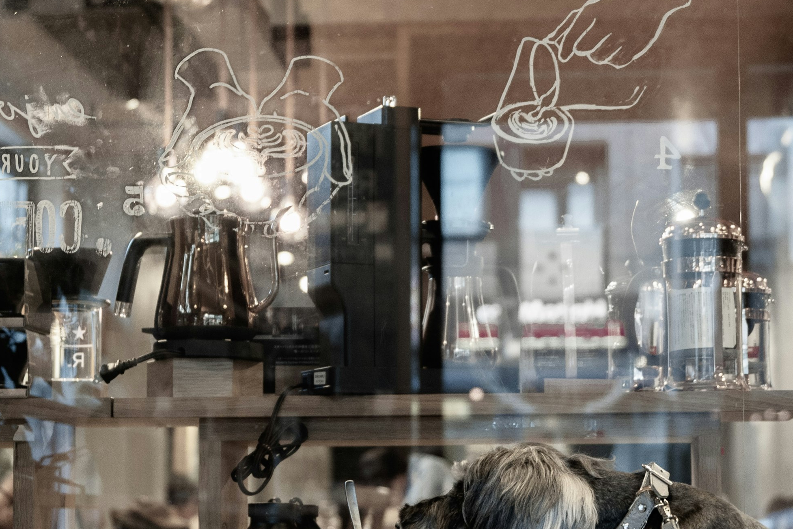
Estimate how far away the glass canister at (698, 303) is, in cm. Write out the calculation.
Edges: (702, 218), (705, 385)
True span ≈ 29.2 cm
Span in pixels = sqrt((705 - 702)^2 + (385 - 218)^2) = 167 px
Focal length ≈ 1300 px
Distance = focal length * true span / span in pixels = 1300 * 29.2 / 167 = 227.3 cm
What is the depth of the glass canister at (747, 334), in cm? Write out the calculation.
Edges: (748, 271), (746, 386)
True span ≈ 20.0 cm
Span in pixels = sqrt((748 - 746)^2 + (386 - 271)^2) = 115 px
Distance = focal length * true span / span in pixels = 1300 * 20.0 / 115 = 226.1 cm
